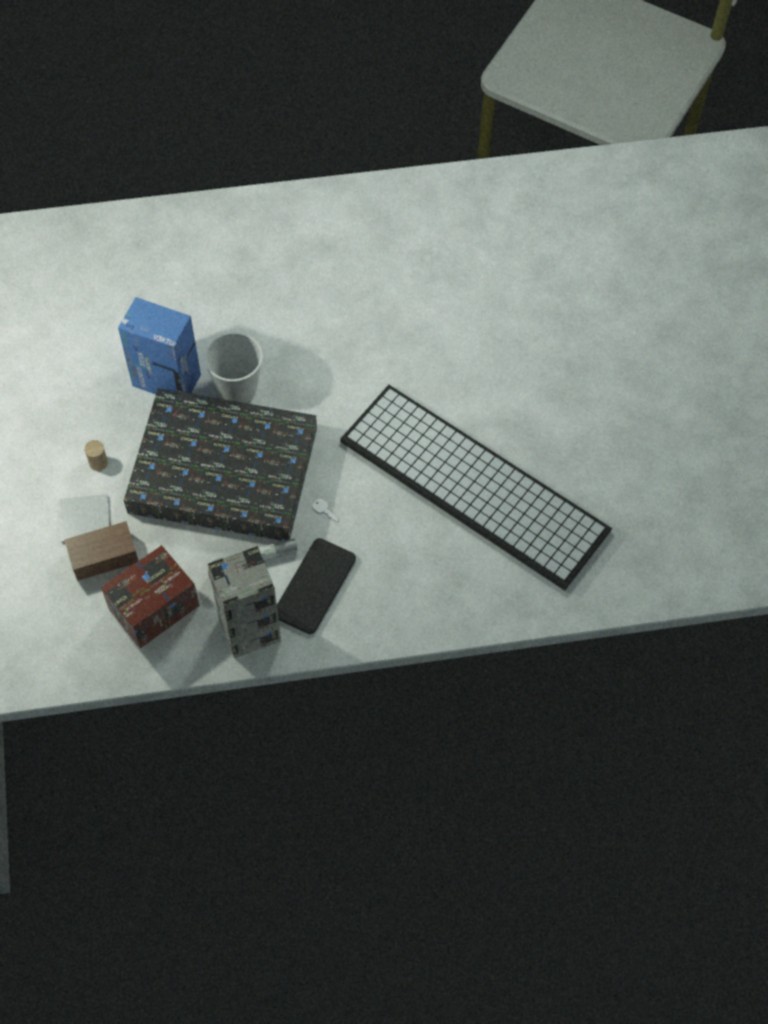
How far away does the block near (101, 550) sit from the point where this was shot? No need to be exact. Spell it out.
Two hundred thirty-three centimetres.
What is the distance between pixel (441, 466) and the cup near (234, 365), measured point to point? No need to be exact. Spell it out.
Thirty-eight centimetres.
Compare the depth of the box near (245, 601) and the cup near (234, 365). Which is farther?
The cup.
At what distance from the camera does the phone near (315, 585) appear? No need to be exact. Spell it out.
Two hundred thirty-four centimetres.
Pixel (441, 466) closer than pixel (607, 702)? (yes/no)
Yes.
